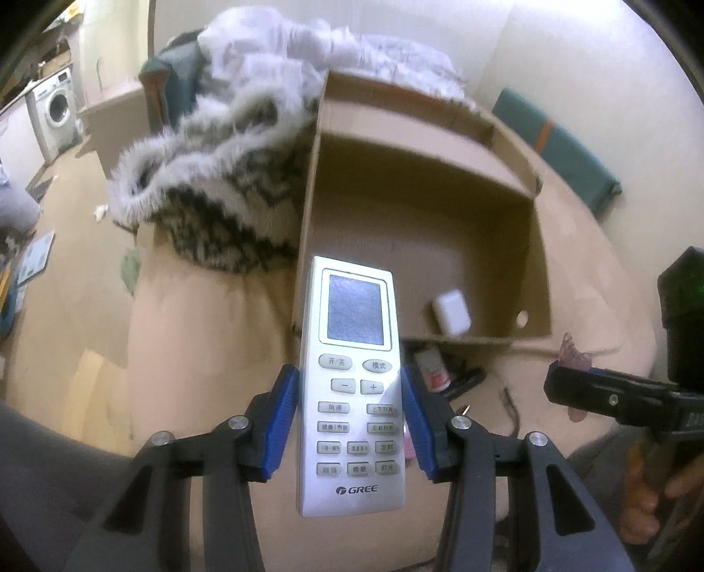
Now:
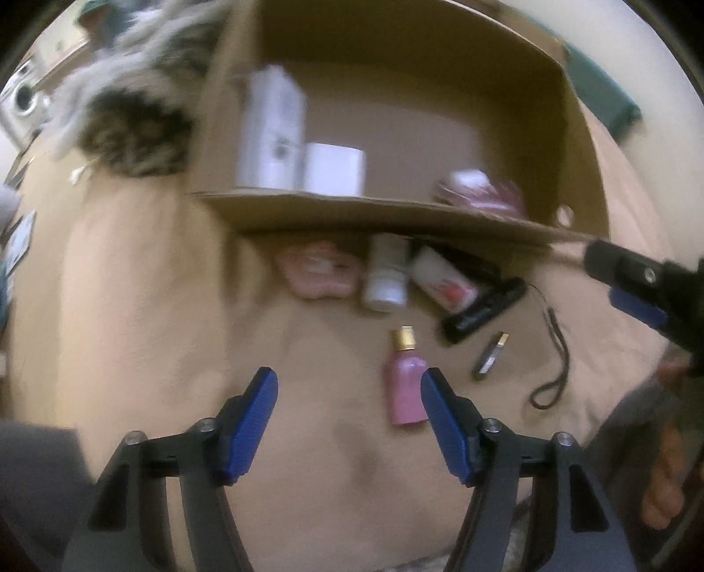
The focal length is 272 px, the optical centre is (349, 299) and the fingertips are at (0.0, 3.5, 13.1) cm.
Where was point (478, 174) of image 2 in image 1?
[457, 295]
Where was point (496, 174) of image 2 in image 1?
[471, 289]
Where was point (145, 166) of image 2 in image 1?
[215, 262]
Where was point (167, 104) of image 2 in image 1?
[241, 222]
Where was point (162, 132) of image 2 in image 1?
[230, 237]
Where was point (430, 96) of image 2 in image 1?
[426, 226]
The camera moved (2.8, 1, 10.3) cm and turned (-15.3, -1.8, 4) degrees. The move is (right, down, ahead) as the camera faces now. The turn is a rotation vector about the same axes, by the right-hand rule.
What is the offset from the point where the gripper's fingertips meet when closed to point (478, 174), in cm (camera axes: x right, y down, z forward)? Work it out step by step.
In image 1: (457, 295)
Lens distortion: too large to triangulate
Estimated depth ~ 19.5 cm
Right of the camera ~ 11.1 cm
Down from the camera ~ -10.7 cm
Offset = (right, down, depth) - fingertips = (11.1, -10.7, 19.5) - (0.0, 3.5, 13.1) = (11.1, -14.2, 6.4) cm
Between the fingers? no
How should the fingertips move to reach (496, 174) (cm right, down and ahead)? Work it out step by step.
In image 1: (471, 289)
Lens distortion: too large to triangulate
Estimated depth ~ 21.8 cm
Right of the camera ~ 14.5 cm
Down from the camera ~ -12.3 cm
Offset = (right, down, depth) - fingertips = (14.5, -12.3, 21.8) - (0.0, 3.5, 13.1) = (14.5, -15.8, 8.7) cm
Between the fingers? no
